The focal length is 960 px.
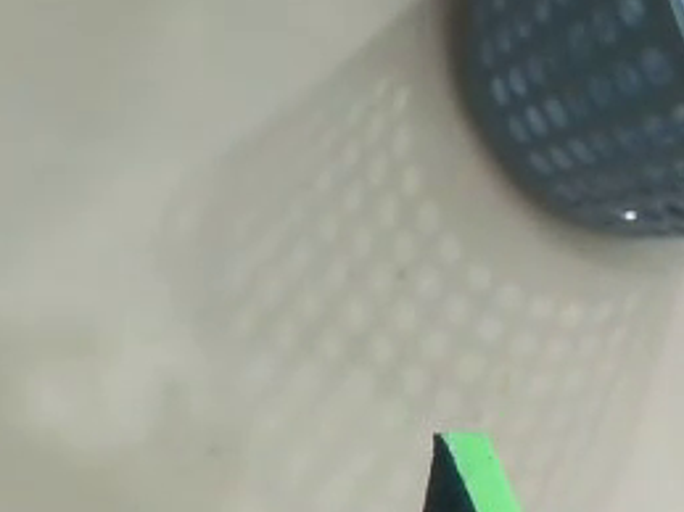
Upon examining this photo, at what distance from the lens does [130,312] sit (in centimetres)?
42.4

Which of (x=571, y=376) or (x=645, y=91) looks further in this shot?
(x=571, y=376)

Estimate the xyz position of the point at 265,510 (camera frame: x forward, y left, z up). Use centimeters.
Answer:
(43.5, 3.3, -11.9)

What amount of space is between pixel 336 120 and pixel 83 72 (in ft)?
0.413

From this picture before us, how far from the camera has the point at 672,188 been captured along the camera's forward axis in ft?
1.251

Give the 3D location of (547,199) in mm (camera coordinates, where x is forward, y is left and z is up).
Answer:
(481, -106, 28)

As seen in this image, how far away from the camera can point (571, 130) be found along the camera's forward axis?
0.408m

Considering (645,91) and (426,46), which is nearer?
(645,91)

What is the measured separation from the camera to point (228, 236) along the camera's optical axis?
1.454 feet

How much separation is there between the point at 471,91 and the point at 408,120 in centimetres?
3.6

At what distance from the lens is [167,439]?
0.423m

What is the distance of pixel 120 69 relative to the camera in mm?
434

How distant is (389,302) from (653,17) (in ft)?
0.668

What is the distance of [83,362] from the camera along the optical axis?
1.359 feet

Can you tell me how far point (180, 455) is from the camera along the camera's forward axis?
16.71 inches

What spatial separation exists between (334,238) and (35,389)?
0.516 feet

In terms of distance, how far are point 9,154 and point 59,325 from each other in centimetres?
8.2

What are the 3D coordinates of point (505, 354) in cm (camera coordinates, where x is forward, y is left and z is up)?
(48.6, -8.5, -5.1)

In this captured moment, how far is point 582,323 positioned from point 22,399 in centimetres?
28.9

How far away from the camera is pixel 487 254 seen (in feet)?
1.600
